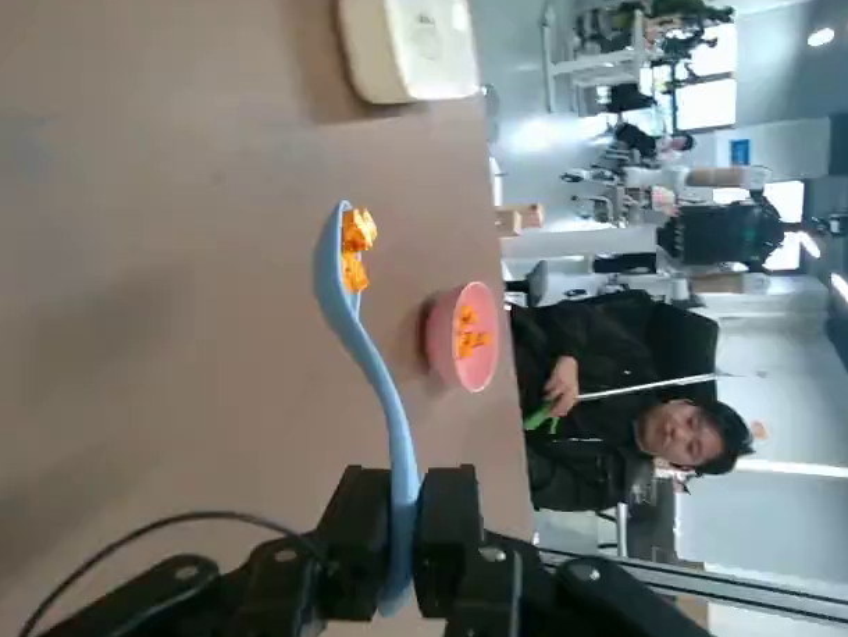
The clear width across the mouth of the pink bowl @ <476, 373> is 128 mm.
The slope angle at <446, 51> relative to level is 2 deg.
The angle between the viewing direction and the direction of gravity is 63 deg.
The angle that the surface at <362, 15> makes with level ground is 83 deg.
